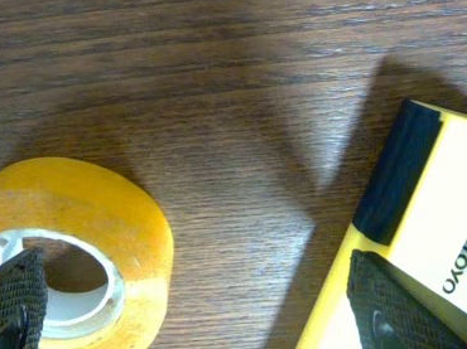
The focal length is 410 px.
How much space is there between your fingertips and the yellow highlighter at [441, 159] in inches? Roughly is fine.
Roughly 2 inches.
Camera distance of the tape roll at [54, 198] in inches? Roughly is fine.
About 4 inches.
